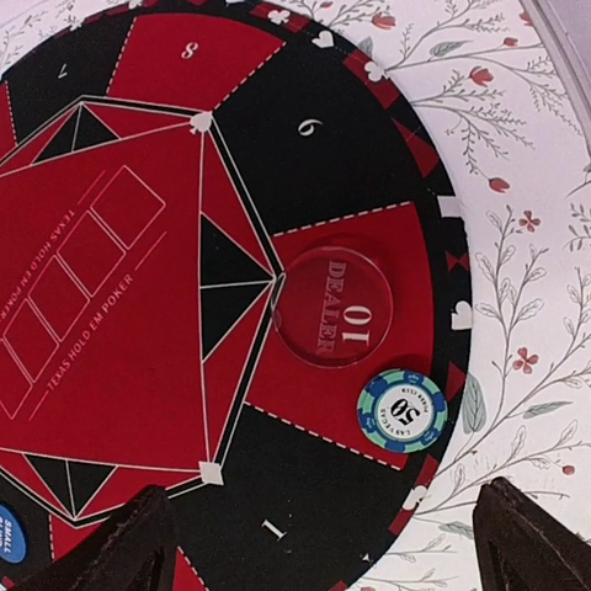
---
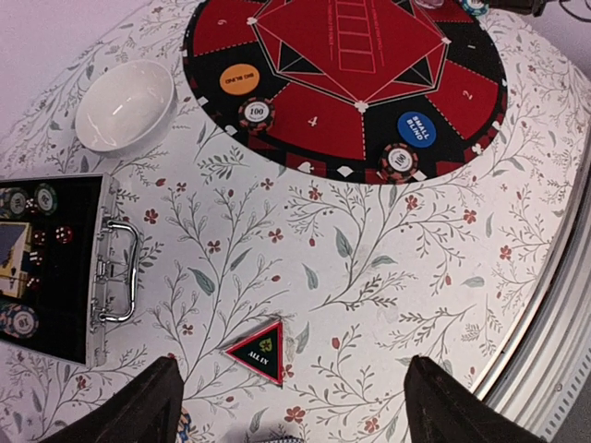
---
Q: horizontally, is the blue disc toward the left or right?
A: right
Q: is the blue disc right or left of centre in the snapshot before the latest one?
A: left
